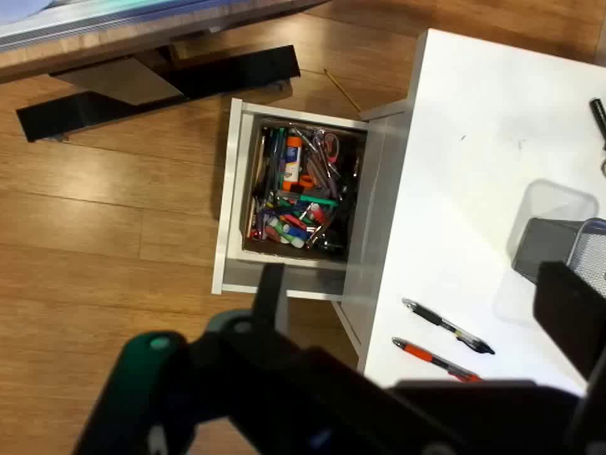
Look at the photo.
> depth check: point <74, 39> beyond point <62, 131>? Write 1 for yes and 0 for no.
0
> From where this photo was taken, how far away is point <449, 163>? (in millimeters) A rough figure will do. Tell me briefly.
About 521 millimetres from the camera.
> Which is nearer to us in this shot, point <551, 408> or point <83, 356>? Tell me briefly.
It's point <551, 408>.
> distance from camera to point <146, 295>? (in millimeters) A rough figure will do. Tell me briefly.
1251 millimetres, roughly.
> Checking: how far is point <602, 48> from my camera right now? (in millimeters) A rough figure will do. Tell me briefly.
The camera is 1207 millimetres from point <602, 48>.
> Please determine how far apart point <62, 131> and point <602, 48> are. (in millimeters) A rough figure will do. Tell me briefly.
Estimated: 1377 millimetres.
